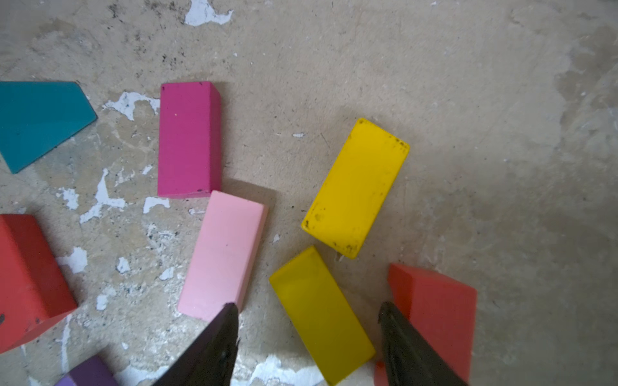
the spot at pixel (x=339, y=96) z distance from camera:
137 mm
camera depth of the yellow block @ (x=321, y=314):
110 mm
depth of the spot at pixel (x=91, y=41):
142 mm
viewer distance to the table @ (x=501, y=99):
137 mm
